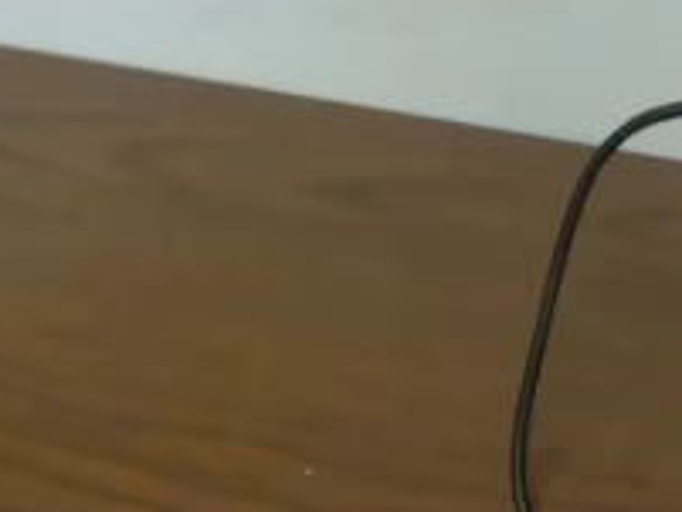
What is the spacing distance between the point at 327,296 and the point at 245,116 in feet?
0.595

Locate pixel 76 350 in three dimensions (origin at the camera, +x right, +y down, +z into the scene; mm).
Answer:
(-92, 35, 418)

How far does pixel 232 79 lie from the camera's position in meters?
0.640

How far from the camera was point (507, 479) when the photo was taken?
35.7 cm

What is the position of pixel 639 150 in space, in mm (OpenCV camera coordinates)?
(165, -58, 592)

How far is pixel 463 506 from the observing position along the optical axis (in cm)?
34.6

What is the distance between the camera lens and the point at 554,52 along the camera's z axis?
1.911ft

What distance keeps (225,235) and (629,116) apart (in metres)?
0.235

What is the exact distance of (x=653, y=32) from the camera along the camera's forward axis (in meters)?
0.562

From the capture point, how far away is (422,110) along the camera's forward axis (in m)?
0.617

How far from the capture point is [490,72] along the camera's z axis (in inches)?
23.52

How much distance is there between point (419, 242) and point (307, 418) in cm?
13.2

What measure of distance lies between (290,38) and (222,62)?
0.043 metres

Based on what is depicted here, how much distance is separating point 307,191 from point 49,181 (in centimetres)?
11.5

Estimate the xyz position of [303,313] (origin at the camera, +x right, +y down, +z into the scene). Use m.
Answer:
(-0.013, 0.023, 0.441)

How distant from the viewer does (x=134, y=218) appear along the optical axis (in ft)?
1.649

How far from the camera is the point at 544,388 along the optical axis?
0.401 m
